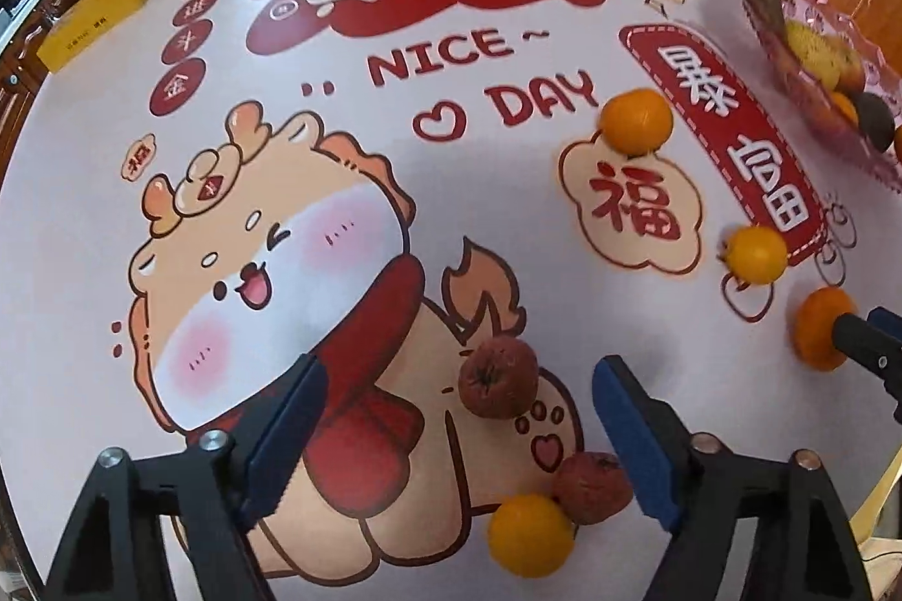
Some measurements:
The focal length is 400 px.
> 1.8 inches of clearance, enough for the brownish fruit at <498, 379>?
Yes.
